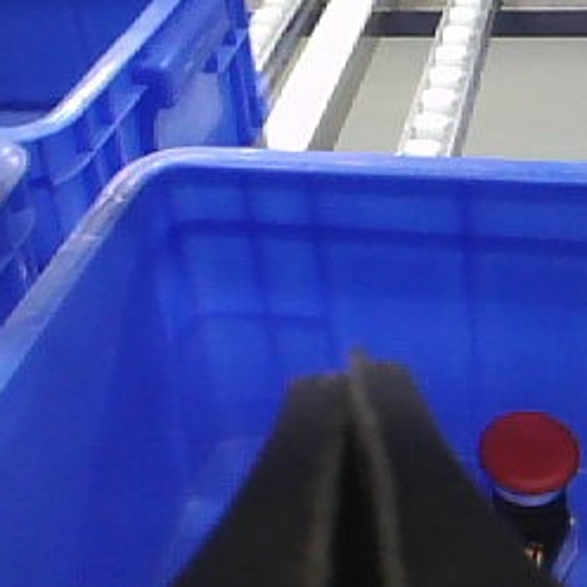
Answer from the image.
The red button at (531, 455) — how wide is it in reality? Tell me briefly. Something like 37 mm.
Camera-to-red button at (531, 455) range? Answer in a sentence. That's 448 mm.
